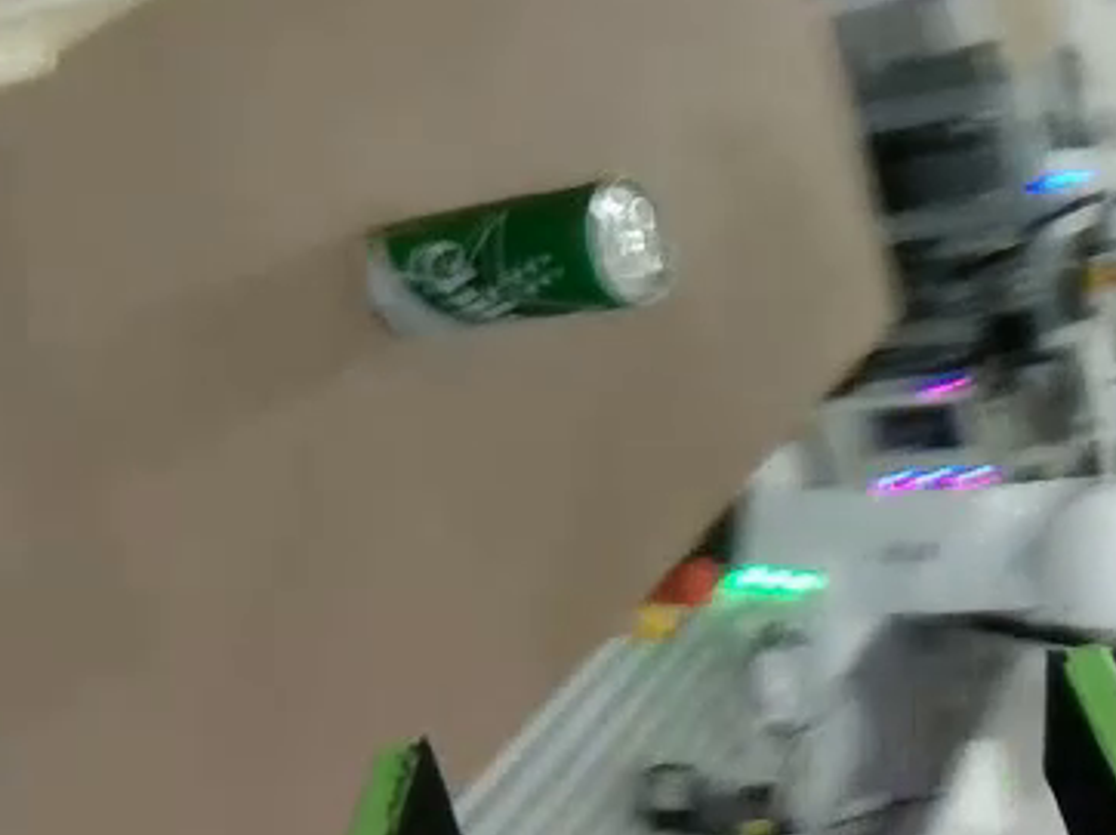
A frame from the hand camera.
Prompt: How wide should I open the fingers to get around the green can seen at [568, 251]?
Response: Something like 50 mm.

